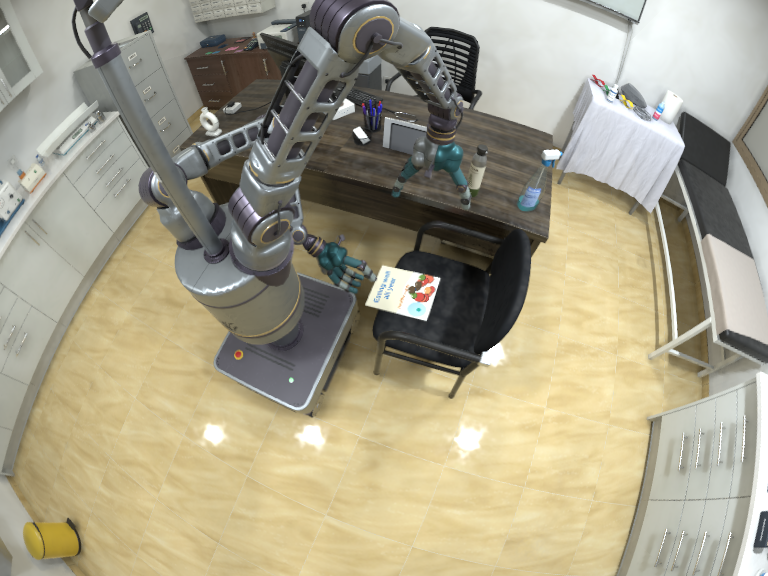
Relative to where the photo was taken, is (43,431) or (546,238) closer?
(546,238)

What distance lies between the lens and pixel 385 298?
4.625 feet

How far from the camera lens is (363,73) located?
232.6cm

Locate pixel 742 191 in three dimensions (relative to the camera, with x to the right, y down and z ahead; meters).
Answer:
(2.760, -0.743, 1.409)

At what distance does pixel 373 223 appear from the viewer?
2.19 m

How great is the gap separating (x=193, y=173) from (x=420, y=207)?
0.93 meters

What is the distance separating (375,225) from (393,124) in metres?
0.89

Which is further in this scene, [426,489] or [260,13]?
[260,13]

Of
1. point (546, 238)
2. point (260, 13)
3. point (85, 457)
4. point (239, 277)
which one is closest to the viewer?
point (239, 277)

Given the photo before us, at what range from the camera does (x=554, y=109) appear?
7.411 feet

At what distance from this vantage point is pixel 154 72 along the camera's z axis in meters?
1.75

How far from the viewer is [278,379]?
141.3 centimetres

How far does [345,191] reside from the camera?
1506 millimetres

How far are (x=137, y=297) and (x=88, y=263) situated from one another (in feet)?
1.92

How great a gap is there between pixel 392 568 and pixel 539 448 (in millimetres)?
970

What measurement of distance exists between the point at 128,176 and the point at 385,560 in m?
3.08

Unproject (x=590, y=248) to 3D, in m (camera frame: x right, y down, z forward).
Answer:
(1.503, -0.288, 2.099)

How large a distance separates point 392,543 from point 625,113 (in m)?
2.90

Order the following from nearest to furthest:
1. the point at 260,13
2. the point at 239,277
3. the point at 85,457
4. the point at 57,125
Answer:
the point at 239,277 < the point at 85,457 < the point at 57,125 < the point at 260,13

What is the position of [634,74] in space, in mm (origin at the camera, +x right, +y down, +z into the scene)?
(1896, -1616, 1647)

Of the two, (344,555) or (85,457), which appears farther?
(85,457)

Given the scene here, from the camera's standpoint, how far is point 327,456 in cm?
149.9

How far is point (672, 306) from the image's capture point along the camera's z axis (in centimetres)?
156.3
